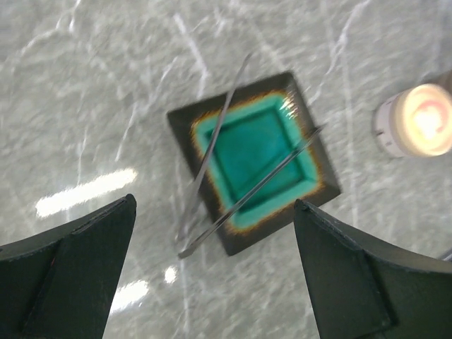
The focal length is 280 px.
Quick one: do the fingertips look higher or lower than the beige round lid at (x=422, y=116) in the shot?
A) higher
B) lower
B
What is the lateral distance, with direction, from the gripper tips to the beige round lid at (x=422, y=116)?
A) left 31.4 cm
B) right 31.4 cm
B
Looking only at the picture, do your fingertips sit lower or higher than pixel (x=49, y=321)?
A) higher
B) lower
A
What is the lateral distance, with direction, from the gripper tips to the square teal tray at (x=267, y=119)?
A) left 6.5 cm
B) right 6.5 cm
B
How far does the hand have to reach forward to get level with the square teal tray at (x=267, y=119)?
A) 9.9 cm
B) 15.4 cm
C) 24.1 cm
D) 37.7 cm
C
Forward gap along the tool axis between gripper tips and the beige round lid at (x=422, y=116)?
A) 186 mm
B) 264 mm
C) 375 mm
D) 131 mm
B
